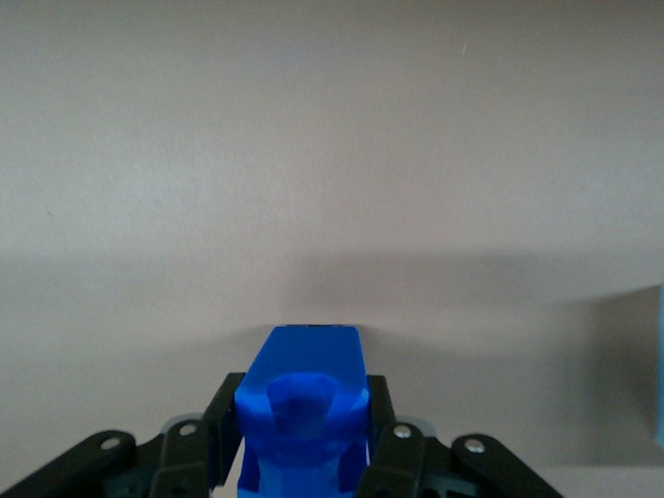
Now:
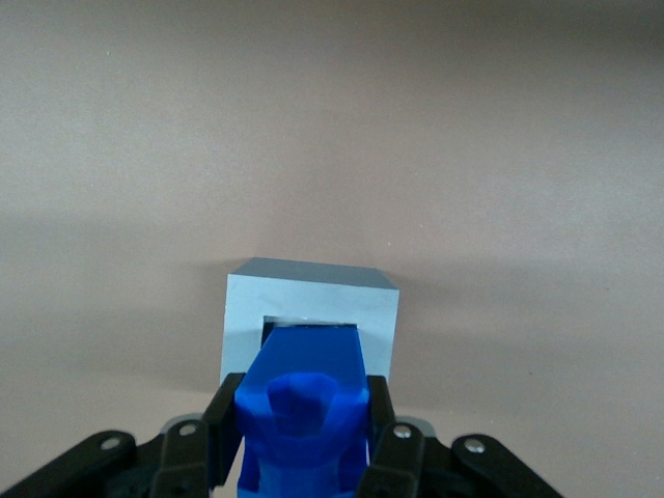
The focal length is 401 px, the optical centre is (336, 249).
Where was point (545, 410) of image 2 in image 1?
out of view
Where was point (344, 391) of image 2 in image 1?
moved
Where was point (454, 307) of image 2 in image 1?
out of view
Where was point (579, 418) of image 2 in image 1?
out of view
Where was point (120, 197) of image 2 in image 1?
[493, 228]
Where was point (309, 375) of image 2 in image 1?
moved
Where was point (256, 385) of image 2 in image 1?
on the gripper
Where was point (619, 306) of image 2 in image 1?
out of view
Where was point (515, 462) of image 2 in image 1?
on the gripper
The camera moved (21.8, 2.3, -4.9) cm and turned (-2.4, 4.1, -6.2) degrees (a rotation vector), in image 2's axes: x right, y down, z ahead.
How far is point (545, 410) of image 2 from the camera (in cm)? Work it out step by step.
Match in image 1: out of view, so can't triangulate
Depth by eye ~ 30.8 cm
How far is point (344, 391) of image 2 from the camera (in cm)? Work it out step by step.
Match in image 1: it moved, so can't triangulate
Depth by eye ~ 13.8 cm
